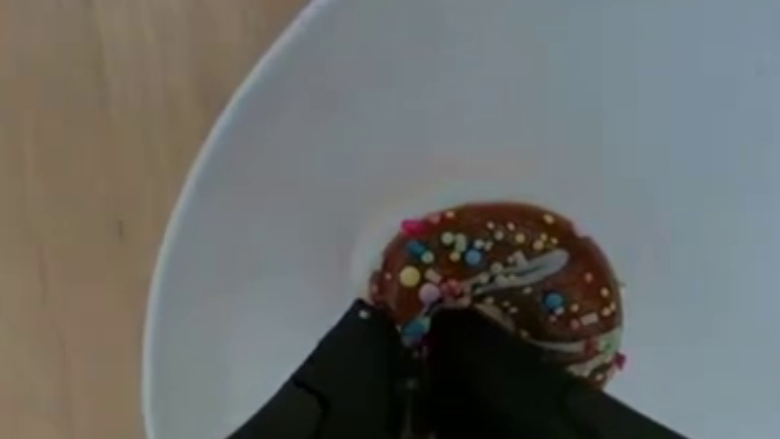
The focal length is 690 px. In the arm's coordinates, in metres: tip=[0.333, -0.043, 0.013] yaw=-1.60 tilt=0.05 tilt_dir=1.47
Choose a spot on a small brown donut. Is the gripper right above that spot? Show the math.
Small brown donut: pixel (504, 281)
Spot straight below the gripper: (399, 264)
Gap right in the image ≈ 0.015 m
Gap up in the image ≈ 0.008 m (as if seen from straight overhead; perspective puts the point's pixel below the landing spot)
Image right, in the arm's axes = (cos(yaw), sin(yaw)) = (cos(-1.60), sin(-1.60)) = (-0.029, -1.000)
Image up, in the arm's axes = (-sin(yaw), cos(yaw)) = (1.000, -0.029)
Move = gap right × image right + gap up × image up = 0.015 × (-0.029, -1.000) + 0.008 × (1.000, -0.029) = (0.008, -0.015) m
New position = tip + move = (0.333, -0.043) + (0.008, -0.015) = (0.341, -0.058) m
Length of the move = √(0.008² + (-0.015)²) = 0.017 m
Lined up (within 0.02 m)? 0.017 < 0.02, so yes
